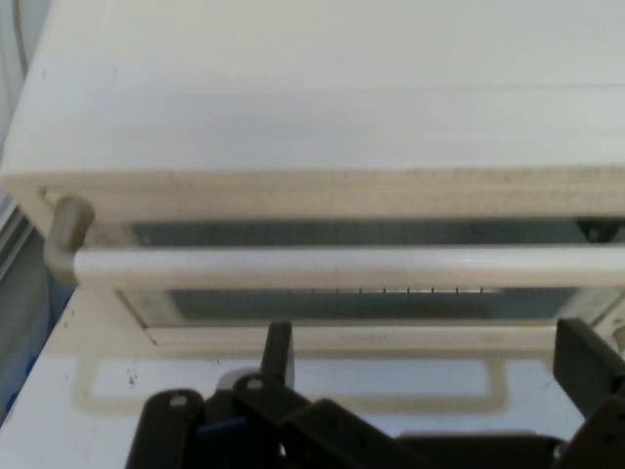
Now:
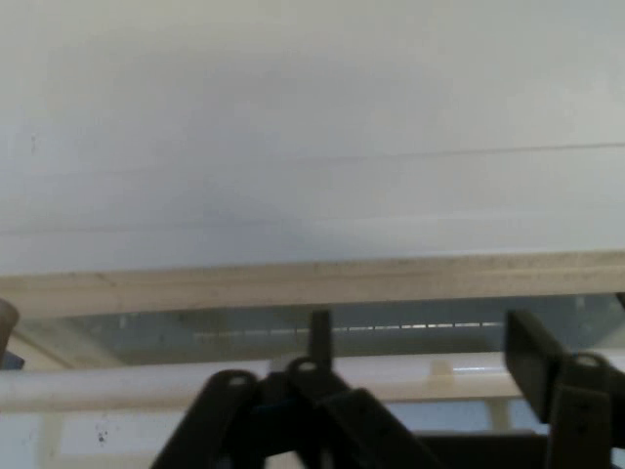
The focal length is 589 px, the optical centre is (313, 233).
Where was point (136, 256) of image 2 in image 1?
[198, 162]
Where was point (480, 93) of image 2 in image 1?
[483, 48]
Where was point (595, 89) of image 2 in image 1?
[578, 47]
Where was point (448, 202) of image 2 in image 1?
[456, 129]
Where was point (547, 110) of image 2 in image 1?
[538, 62]
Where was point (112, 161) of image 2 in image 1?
[177, 92]
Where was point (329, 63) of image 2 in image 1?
[357, 23]
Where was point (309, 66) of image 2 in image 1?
[340, 25]
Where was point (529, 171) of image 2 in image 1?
[523, 107]
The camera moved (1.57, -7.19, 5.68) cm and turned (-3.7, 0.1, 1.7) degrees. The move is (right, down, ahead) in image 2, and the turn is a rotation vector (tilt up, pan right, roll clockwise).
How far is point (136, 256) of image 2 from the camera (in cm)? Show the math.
Same point in image 1: (198, 162)
Lens distortion: small
With the camera's turn undone = (198, 162) rotated by (3.7, -0.1, -1.7) degrees = (193, 127)
Shift in y = 127 - 256 = -129 px
Pixels from centre = 127 - 233 = -106 px
Depth = (focal length * move down - pixels from centre * move ahead) / shift = (589 * (-7.19) - (-106) * 5.68) / (-129) = (-4234.91 - (-602.08)) / (-129) = -3632.83 / (-129) = 28.2 cm
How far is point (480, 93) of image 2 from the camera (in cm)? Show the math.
Same point in image 1: (483, 48)
Lens distortion: small
With the camera's turn undone = (483, 48) rotated by (3.7, -0.1, -1.7) degrees = (480, 0)
Shift in y = 0 - 93 = -93 px
Pixels from centre = 0 - 233 = -233 px
Depth = (focal length * move down - pixels from centre * move ahead) / shift = (589 * (-7.19) - (-233) * 5.68) / (-93) = (-4234.91 - (-1323.44)) / (-93) = -2911.47 / (-93) = 31.3 cm
